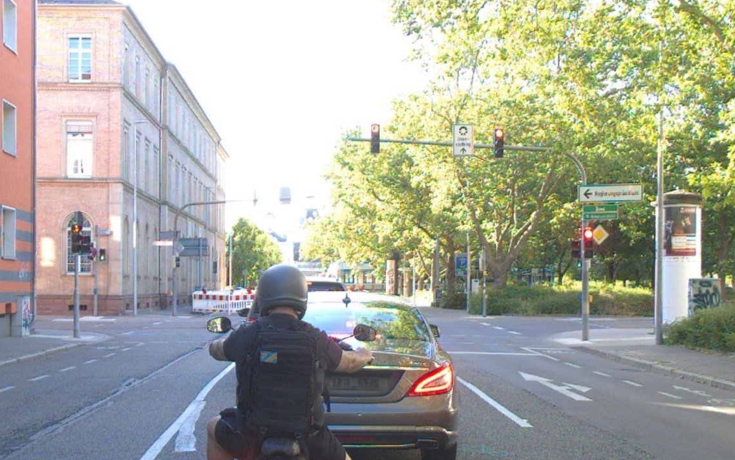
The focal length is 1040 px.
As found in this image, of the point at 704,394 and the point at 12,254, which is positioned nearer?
the point at 704,394

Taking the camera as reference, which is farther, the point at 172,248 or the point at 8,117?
the point at 172,248

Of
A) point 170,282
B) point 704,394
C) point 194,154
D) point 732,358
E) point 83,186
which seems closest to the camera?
point 704,394

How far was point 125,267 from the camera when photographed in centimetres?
5014

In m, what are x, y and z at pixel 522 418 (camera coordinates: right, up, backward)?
(1.81, -2.10, -12.18)

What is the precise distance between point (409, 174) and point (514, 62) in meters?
45.7

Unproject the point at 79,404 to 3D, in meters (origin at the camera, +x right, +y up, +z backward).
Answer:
(-3.84, -2.21, -13.72)

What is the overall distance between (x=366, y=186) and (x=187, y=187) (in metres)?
15.3

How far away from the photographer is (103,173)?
1887 inches

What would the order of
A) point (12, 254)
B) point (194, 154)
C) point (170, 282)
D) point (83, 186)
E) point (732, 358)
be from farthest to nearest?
point (194, 154), point (170, 282), point (83, 186), point (12, 254), point (732, 358)

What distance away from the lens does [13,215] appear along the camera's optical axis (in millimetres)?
29171

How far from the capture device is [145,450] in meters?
9.69

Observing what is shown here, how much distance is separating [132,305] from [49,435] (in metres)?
40.5

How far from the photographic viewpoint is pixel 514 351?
25.1m

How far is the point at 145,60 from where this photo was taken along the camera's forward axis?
55017 millimetres

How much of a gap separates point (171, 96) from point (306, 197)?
15694 millimetres

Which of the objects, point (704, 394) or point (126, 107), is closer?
point (704, 394)

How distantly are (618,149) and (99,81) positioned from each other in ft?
82.0

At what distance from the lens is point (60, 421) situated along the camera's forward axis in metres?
12.0

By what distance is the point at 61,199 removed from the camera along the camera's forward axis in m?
47.8

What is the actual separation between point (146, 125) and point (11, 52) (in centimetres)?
2639

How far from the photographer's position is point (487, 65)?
948 inches

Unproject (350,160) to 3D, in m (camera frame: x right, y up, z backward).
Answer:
(-1.22, 4.79, -76.49)
